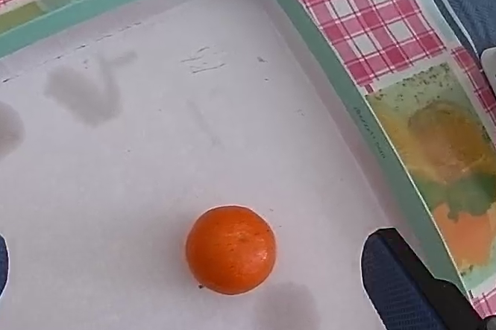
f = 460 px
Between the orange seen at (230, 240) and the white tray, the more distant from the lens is the white tray.
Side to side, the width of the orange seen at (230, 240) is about 1.4 inches.
